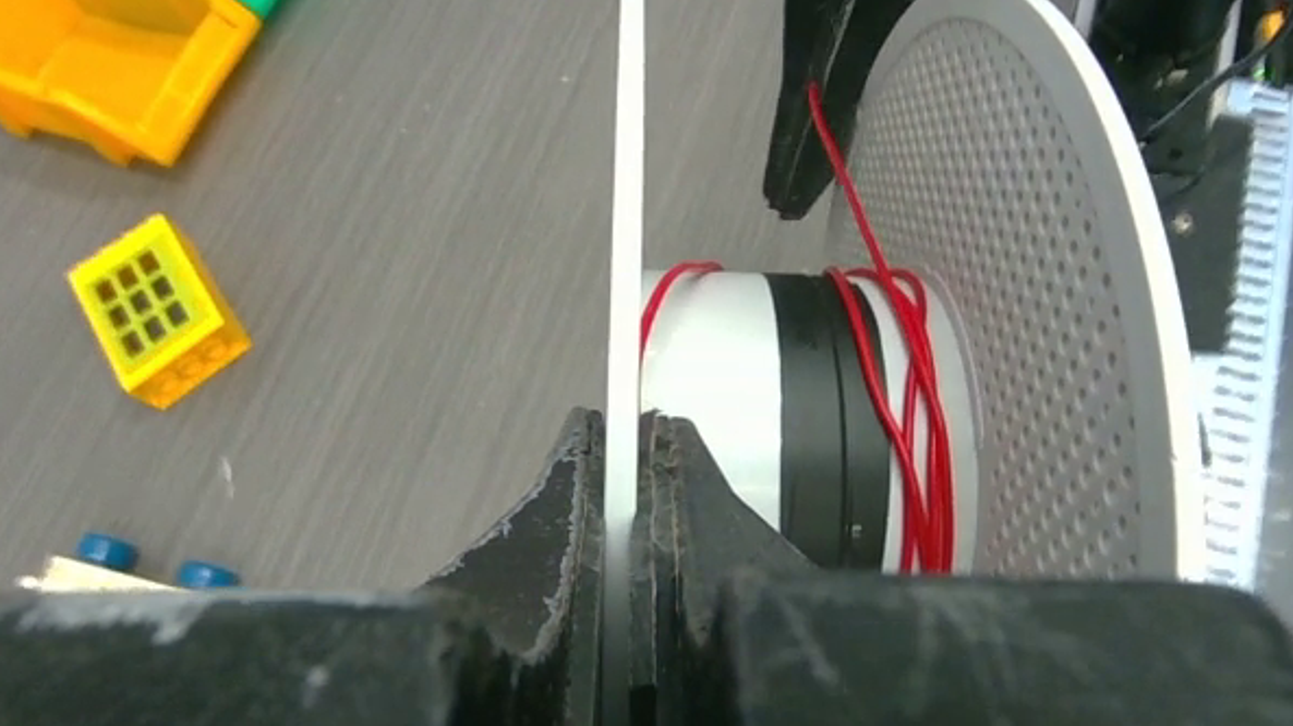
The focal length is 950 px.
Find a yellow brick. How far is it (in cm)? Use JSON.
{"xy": [160, 317], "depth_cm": 52.7}
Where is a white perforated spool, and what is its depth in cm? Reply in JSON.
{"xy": [995, 155], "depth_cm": 15.5}
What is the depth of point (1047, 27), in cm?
13.9
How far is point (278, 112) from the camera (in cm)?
62.4
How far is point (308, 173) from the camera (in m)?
0.599
